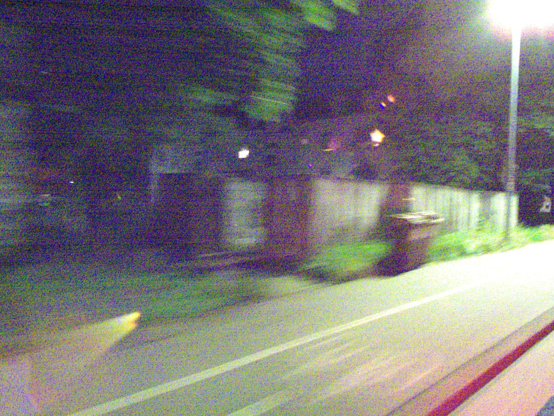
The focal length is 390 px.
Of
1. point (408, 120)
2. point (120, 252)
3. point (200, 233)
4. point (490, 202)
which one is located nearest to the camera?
point (120, 252)

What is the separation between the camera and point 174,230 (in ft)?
31.5

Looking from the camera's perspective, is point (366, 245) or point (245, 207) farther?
point (245, 207)

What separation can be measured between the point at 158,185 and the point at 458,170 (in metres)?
16.2

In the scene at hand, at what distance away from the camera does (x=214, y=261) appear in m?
8.76

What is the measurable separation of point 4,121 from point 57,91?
5.22 meters

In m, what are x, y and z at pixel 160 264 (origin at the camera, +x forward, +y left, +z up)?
(7.52, 2.30, -1.06)

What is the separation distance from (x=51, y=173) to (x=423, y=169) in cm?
1801

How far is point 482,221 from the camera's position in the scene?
46.5ft

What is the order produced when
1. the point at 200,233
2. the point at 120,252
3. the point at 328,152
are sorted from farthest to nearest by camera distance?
1. the point at 328,152
2. the point at 200,233
3. the point at 120,252

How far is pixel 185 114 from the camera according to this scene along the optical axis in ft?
28.4

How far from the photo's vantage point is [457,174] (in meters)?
20.8

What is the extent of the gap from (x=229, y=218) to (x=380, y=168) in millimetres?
17554

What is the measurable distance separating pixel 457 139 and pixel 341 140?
25.9ft

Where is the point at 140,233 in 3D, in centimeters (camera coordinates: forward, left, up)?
(1052, 378, -69)

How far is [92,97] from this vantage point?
16.8 feet

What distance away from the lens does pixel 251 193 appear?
10.1m

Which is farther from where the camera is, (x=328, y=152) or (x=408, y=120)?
(x=328, y=152)

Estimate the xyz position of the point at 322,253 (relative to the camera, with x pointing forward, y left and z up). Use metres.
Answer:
(7.59, -0.88, -0.85)

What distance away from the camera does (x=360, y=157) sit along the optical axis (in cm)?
2586

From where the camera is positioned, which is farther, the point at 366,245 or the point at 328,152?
the point at 328,152

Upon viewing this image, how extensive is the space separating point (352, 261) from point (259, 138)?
84.4ft

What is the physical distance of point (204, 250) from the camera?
8.99 metres
